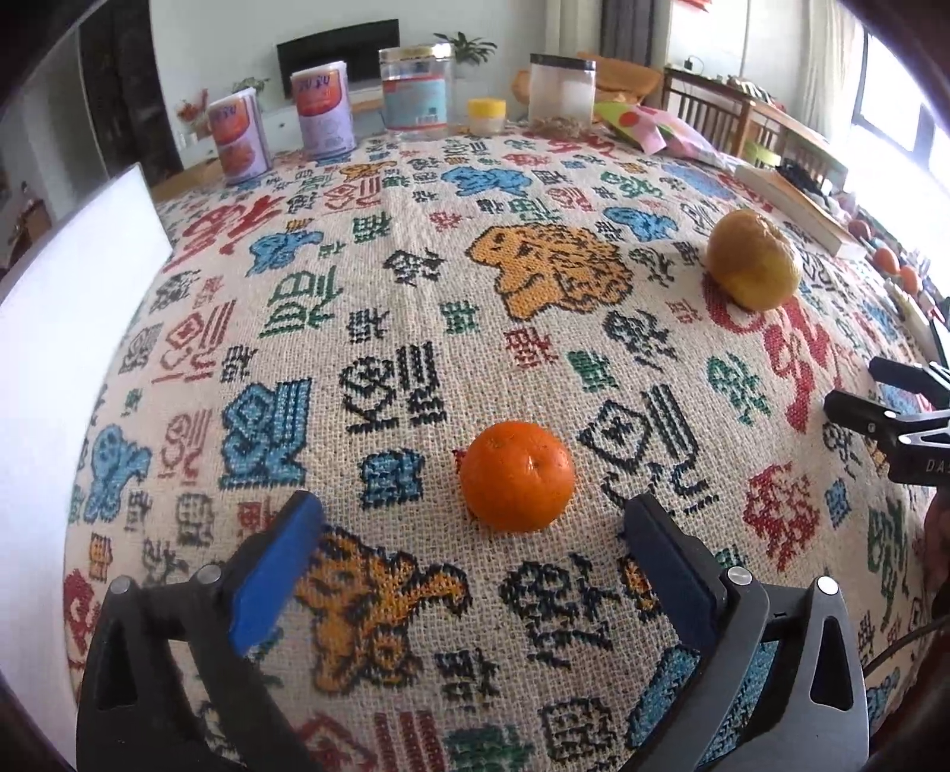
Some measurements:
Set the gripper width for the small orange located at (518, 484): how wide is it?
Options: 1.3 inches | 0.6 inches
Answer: 1.3 inches
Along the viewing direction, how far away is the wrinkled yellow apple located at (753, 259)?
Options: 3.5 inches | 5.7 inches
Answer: 5.7 inches
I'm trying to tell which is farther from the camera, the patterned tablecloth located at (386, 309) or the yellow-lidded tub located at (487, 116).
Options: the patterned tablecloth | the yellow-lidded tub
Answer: the yellow-lidded tub
